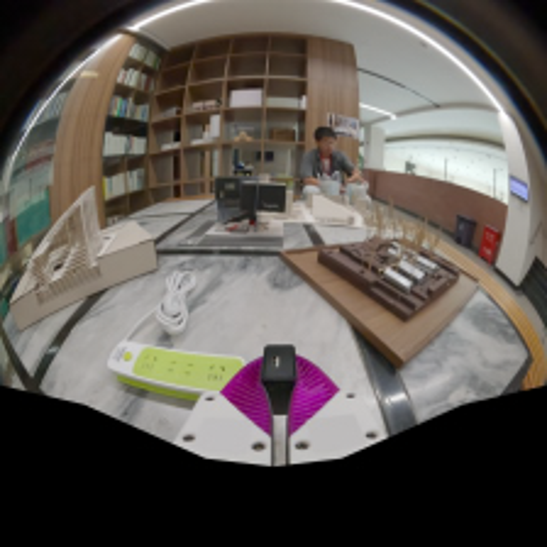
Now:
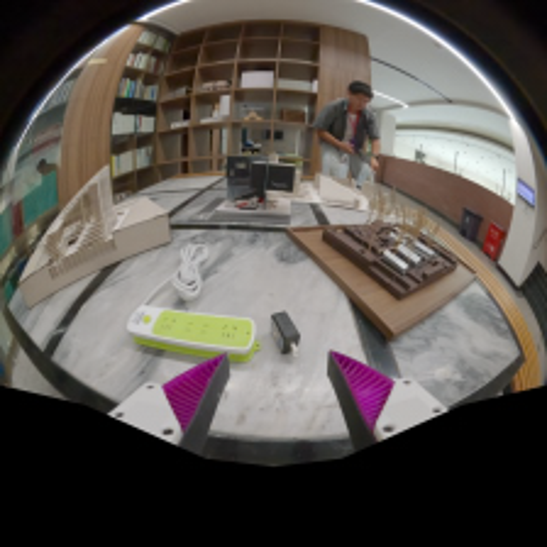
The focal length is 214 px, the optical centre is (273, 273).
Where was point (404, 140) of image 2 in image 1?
[393, 152]
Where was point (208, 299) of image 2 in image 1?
[195, 333]
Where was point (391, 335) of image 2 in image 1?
[401, 363]
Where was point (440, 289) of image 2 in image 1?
[446, 304]
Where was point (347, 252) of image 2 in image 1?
[346, 274]
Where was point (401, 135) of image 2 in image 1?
[391, 148]
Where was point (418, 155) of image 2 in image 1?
[408, 166]
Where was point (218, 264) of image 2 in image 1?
[206, 293]
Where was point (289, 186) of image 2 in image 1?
[281, 207]
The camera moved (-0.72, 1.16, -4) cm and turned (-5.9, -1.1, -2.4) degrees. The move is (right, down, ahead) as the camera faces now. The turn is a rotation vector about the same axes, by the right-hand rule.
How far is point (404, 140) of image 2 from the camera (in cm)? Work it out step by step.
Same point in image 1: (393, 152)
Lens distortion: too large to triangulate
Depth ≈ 526.5 cm
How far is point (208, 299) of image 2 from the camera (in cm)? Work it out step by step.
Same point in image 1: (195, 333)
Lens distortion: too large to triangulate
Depth ≈ 37.5 cm
